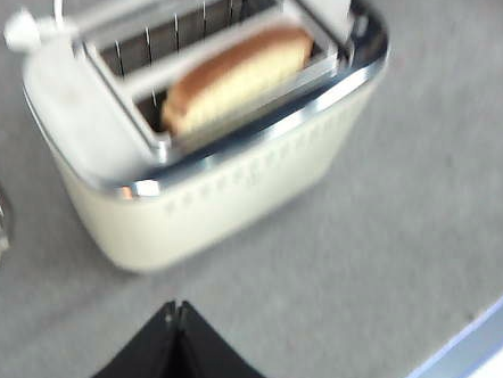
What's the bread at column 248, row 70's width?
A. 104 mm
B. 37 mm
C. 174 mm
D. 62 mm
B. 37 mm

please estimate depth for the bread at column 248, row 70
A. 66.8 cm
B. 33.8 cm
B. 33.8 cm

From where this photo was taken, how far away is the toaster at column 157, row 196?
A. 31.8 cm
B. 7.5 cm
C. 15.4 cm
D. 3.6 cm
A. 31.8 cm

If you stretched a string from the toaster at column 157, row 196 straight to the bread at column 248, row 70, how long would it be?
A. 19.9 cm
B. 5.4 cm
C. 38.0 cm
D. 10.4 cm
D. 10.4 cm

